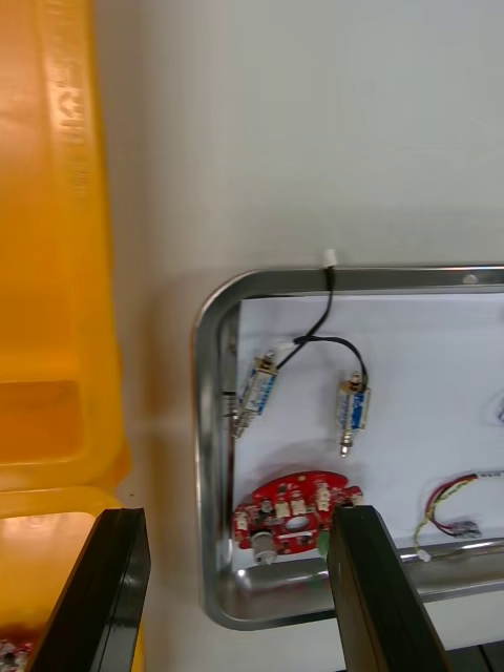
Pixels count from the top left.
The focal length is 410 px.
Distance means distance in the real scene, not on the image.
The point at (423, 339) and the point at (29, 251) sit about 9.3 inches from each other.
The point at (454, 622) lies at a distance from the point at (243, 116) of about 18.2 inches.
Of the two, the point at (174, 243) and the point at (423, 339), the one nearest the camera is the point at (174, 243).
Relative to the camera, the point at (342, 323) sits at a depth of 9.8 inches.
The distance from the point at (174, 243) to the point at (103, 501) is 5.2 inches.
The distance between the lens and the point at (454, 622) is 14.9 inches.
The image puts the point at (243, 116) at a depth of 8.0 inches.
